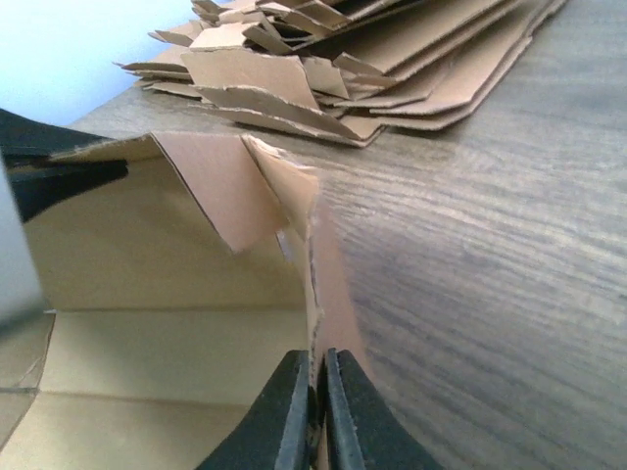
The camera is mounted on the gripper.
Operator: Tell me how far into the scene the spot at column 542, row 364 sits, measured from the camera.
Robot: 16 centimetres
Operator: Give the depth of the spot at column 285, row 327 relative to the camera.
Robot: 20 centimetres
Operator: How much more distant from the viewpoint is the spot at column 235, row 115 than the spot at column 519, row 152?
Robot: 11 centimetres
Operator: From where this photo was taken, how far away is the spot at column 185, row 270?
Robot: 19 centimetres
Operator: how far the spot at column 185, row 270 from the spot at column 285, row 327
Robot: 6 centimetres
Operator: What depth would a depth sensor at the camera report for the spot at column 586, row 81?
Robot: 30 centimetres
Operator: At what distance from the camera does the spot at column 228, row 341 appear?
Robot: 20 centimetres
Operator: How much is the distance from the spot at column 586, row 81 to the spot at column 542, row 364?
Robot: 25 centimetres
